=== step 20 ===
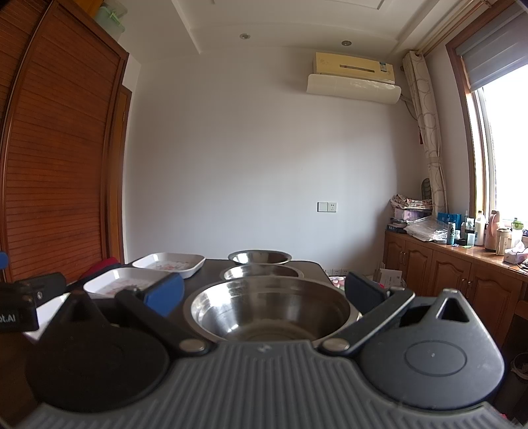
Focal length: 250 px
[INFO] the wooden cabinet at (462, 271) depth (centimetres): 95
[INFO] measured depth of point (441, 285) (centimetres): 111
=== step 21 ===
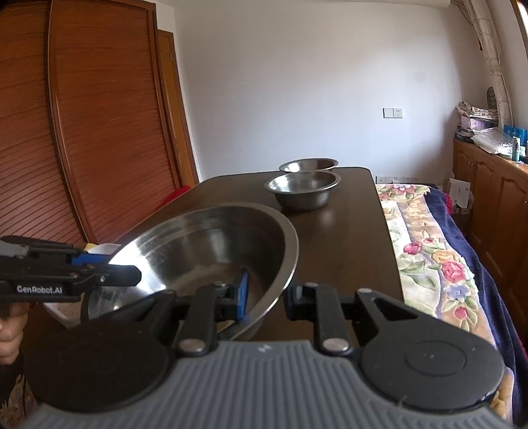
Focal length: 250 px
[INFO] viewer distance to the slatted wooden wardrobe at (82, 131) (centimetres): 74
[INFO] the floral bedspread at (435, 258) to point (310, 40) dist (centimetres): 175
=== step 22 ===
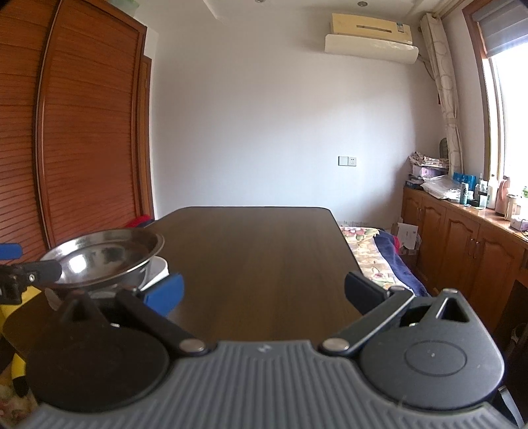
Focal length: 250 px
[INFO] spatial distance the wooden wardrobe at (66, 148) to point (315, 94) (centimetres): 180
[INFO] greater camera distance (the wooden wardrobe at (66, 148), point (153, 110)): point (153, 110)
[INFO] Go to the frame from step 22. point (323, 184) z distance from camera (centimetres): 199
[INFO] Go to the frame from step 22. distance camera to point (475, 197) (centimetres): 112
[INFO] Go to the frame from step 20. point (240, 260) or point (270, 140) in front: point (240, 260)
